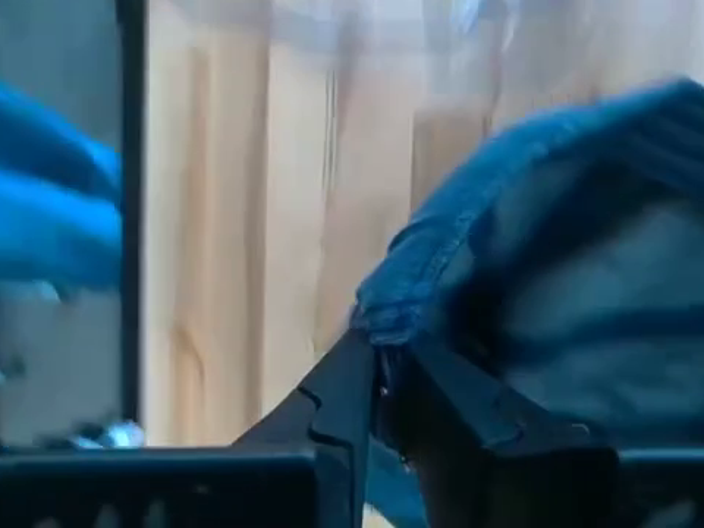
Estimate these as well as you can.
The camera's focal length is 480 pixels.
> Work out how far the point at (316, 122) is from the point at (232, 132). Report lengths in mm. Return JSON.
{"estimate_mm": 57}
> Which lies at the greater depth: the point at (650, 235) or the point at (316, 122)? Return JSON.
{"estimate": "point at (316, 122)"}
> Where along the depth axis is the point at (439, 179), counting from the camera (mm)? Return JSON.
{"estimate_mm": 248}
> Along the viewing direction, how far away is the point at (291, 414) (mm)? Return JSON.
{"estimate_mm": 65}
